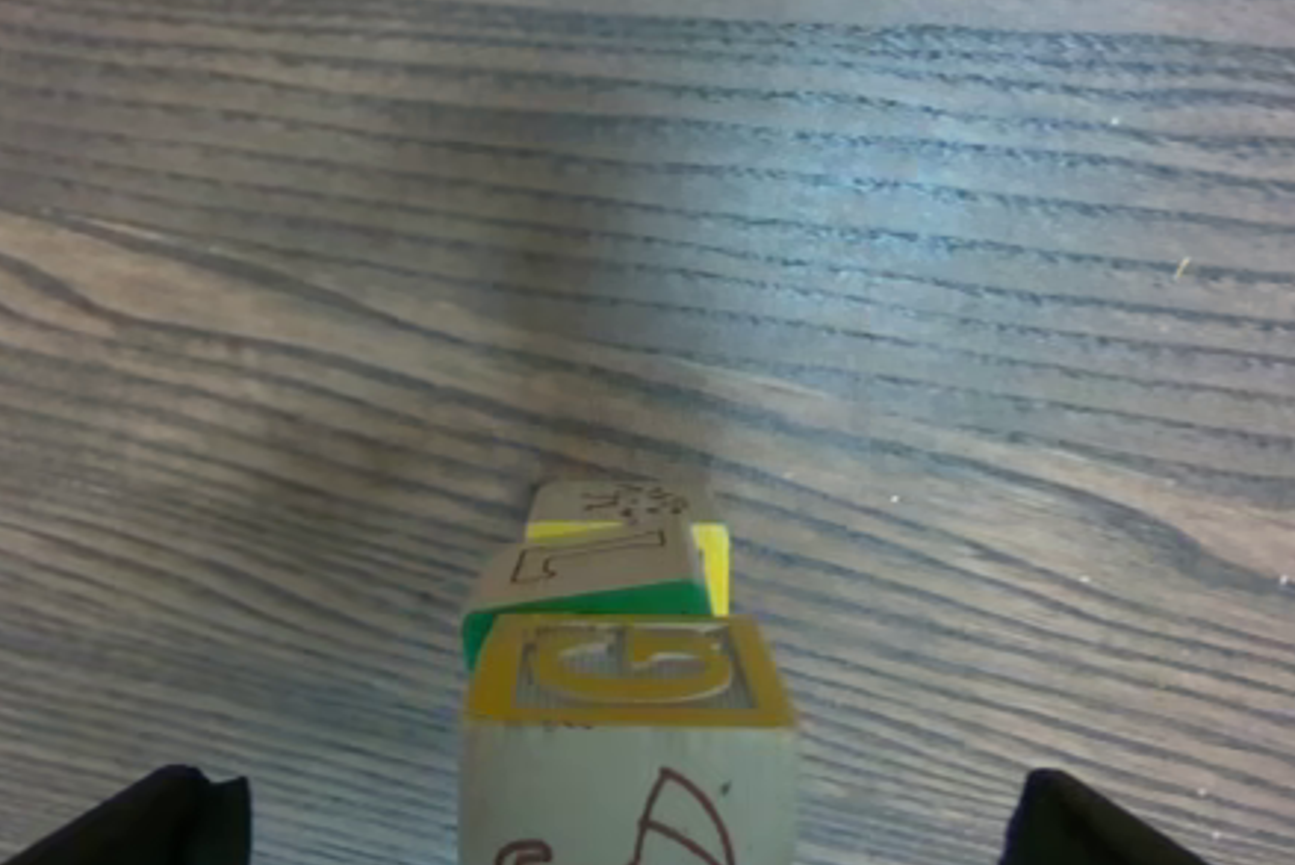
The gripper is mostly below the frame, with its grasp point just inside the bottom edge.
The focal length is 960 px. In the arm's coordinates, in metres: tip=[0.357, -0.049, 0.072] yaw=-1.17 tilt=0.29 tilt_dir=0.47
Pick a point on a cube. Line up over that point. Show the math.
Cube: pixel (629, 718)
Spot straight below the gripper: (582, 825)
Error right in the picture: about 0.005 m
Error up in the picture: about 0.014 m
Picture right, in the arm's axes = (cos(yaw), sin(yaw)) = (cos(-1.17), sin(-1.17)) = (0.390, -0.921)
Picture up, in the arm's axes = (-sin(yaw), cos(yaw)) = (0.921, 0.390)
Move = error right * picture right + error up * picture up = 0.005 * (0.390, -0.921) + 0.014 * (0.921, 0.390) = (0.015, 0.001) m
Target = tip + move = (0.357, -0.049) + (0.015, 0.001) = (0.372, -0.048) m
Distance to move = sqrt(0.015^2 + 0.001^2) = 0.015 m
Lined up already (within 0.02 m)? 0.015 < 0.02, so yes
